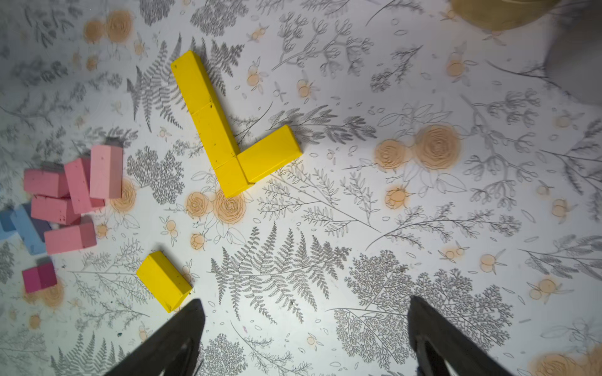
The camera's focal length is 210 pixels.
Prompt: left or right of the gripper, the small yellow block @ 166,284?
A) right
B) left
Response: B

Prompt: From where the fingers are now, what move reaches the short yellow block @ 230,176? Give all three directions.
A) 0.078 m right, 0.001 m up, 0.139 m forward
B) 0.078 m left, 0.001 m up, 0.139 m forward
Response: B

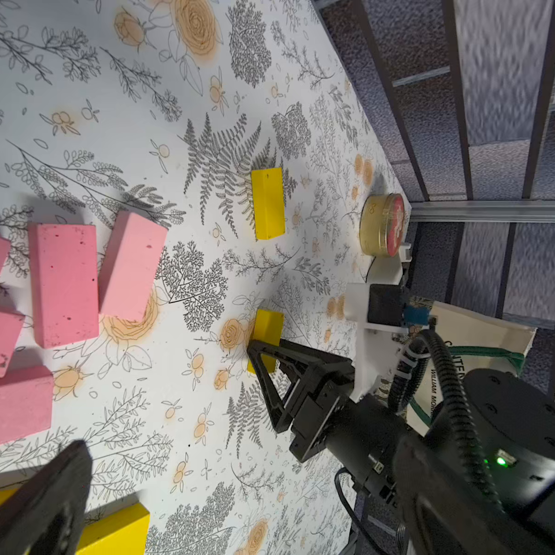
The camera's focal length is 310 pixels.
Prompt: left or right of the gripper, the short yellow block @ 267,178?
A) left
B) right
Response: B

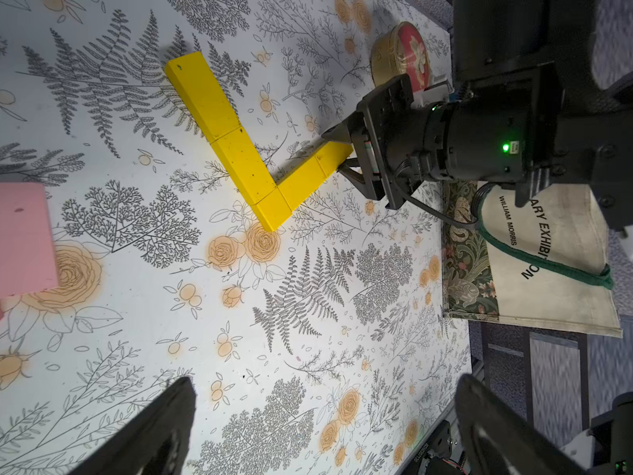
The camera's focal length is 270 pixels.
Prompt: left or right of the gripper, the block @ 7,208?
A) left
B) right
Response: A

